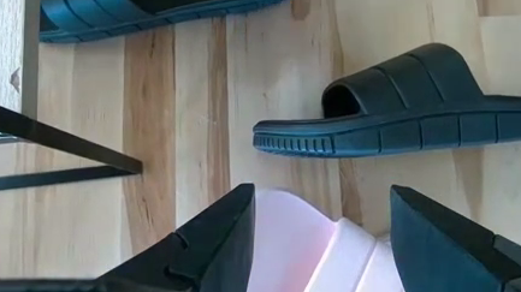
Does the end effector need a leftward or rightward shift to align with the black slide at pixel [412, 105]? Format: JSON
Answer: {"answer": "right"}
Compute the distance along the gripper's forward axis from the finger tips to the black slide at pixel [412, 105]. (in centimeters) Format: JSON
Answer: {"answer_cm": 11.8}
